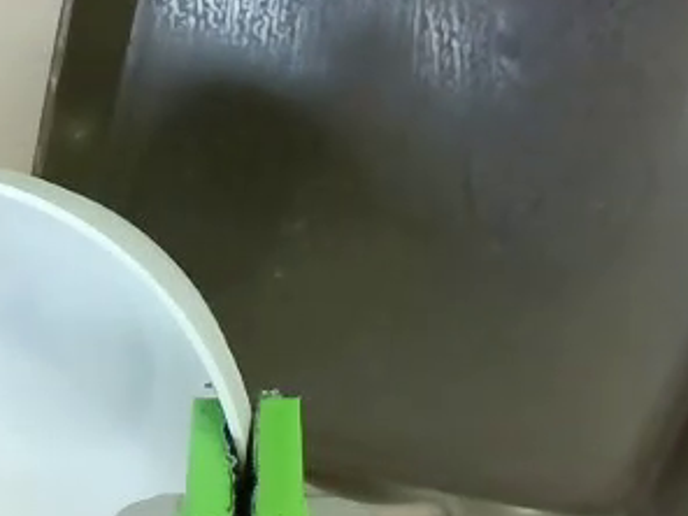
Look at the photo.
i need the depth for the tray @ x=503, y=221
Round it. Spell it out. Thirty centimetres
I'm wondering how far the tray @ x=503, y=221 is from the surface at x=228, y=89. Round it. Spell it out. Eleven centimetres
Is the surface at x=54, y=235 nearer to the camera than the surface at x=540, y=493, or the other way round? The surface at x=54, y=235
